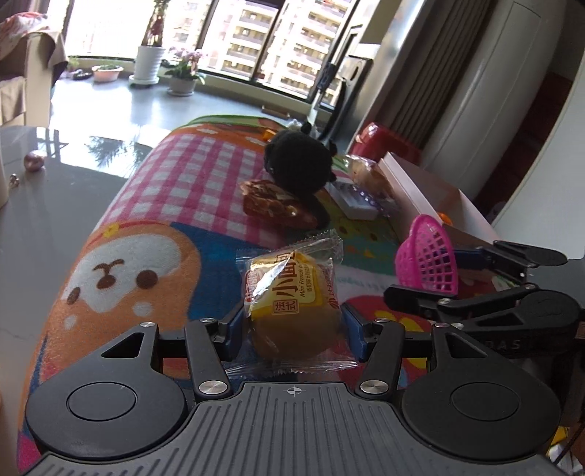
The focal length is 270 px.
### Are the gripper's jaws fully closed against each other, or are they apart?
Apart, partly open

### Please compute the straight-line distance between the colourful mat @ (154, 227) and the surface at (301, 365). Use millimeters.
166 mm

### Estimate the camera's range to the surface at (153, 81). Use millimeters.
2088 mm

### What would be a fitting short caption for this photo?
Wrapped snack above a cartoon mat

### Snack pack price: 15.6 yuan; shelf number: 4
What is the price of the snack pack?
15.6 yuan

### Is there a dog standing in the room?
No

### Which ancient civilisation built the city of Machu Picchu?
Machu Picchu was built by the Inca.

